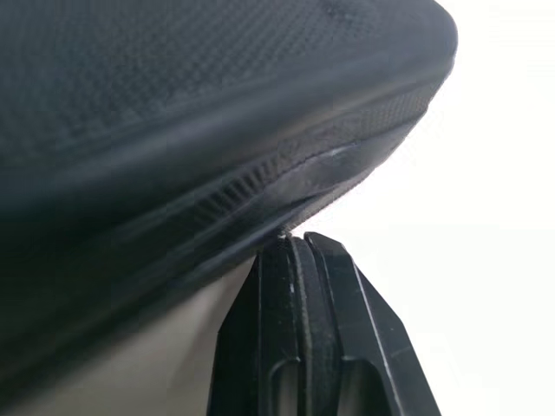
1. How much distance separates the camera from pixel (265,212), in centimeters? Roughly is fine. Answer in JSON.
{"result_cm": 7}
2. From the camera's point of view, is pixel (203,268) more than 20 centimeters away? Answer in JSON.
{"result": false}
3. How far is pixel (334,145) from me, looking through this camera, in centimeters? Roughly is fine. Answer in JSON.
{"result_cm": 7}
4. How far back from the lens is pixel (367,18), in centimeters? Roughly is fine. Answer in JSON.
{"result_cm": 6}
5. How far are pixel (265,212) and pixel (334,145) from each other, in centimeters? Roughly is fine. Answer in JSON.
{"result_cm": 2}
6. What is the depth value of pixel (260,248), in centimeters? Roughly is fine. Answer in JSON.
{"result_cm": 7}
